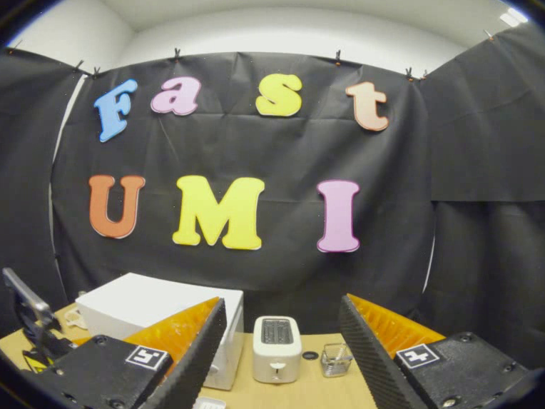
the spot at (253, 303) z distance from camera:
82 cm
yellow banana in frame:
no
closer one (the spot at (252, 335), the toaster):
the toaster
